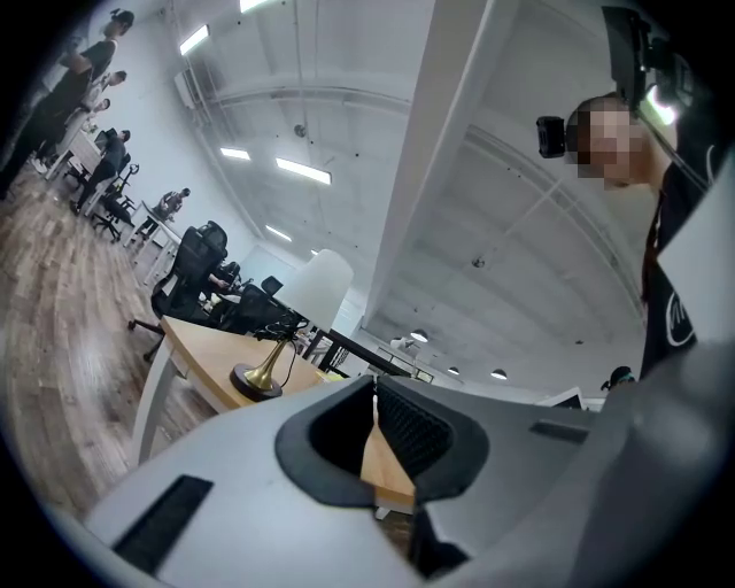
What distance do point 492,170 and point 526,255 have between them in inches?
61.41

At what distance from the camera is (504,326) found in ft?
13.164

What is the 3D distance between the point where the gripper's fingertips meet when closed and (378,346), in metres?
6.623

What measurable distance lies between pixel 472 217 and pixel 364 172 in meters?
2.063

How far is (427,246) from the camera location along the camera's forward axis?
3524mm

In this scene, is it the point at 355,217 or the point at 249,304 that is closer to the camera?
the point at 249,304

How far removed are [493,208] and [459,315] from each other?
134.39 inches

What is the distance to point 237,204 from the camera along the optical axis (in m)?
4.726

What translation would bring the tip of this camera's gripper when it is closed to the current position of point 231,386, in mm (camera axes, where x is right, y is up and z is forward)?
(-303, -143, 174)

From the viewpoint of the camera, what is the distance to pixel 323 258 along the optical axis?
41.9cm

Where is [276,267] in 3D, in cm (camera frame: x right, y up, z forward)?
(-329.6, 94.9, 560.1)

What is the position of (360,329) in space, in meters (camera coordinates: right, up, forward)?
(-0.388, -1.309, 6.380)

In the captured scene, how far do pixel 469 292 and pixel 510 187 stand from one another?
2676mm

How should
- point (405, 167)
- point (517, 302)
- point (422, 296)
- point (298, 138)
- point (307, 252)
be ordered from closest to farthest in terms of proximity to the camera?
1. point (405, 167)
2. point (298, 138)
3. point (517, 302)
4. point (422, 296)
5. point (307, 252)

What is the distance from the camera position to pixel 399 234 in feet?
5.758

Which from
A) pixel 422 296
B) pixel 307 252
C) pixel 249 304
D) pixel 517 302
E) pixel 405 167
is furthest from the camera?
pixel 307 252

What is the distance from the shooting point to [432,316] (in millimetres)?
5669

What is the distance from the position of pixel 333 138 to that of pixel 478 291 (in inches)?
170.66

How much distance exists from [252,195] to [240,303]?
19.116 feet

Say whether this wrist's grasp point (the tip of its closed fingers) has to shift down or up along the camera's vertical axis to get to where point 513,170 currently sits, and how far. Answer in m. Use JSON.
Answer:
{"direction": "up", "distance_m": 1.485}

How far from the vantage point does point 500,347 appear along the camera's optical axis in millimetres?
4740

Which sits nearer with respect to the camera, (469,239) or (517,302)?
(469,239)

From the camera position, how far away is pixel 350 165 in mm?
2812

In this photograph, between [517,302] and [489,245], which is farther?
[517,302]

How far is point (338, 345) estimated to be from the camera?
1.235 meters

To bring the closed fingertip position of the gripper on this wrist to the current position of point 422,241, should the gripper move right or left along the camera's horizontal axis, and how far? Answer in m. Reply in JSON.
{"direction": "right", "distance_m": 1.079}

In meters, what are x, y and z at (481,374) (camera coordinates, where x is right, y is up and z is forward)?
(4.581, -3.341, 6.062)
